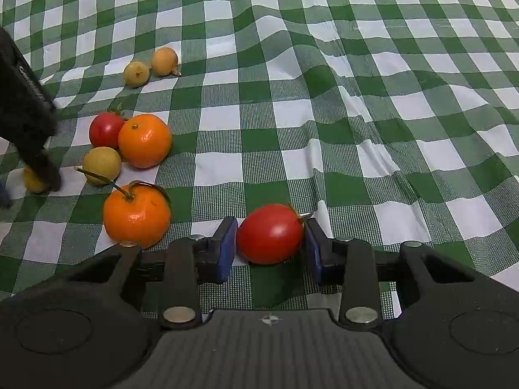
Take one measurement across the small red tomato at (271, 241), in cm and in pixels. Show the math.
Real size ≈ 2.5 cm
Edge pixels: (258, 208), (279, 261)
Size in pixels = √((279 - 258)² + (261 - 208)²) = 57 px
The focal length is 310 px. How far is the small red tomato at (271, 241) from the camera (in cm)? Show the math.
Distance from the camera = focal length × real size / size in pixels = 310 × 2.5 / 57 = 13.6 cm
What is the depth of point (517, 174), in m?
0.170
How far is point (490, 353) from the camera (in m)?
0.036
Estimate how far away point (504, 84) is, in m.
0.251
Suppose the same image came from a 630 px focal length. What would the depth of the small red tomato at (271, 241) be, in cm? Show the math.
Distance from the camera = focal length × real size / size in pixels = 630 × 2.5 / 57 = 27.6 cm
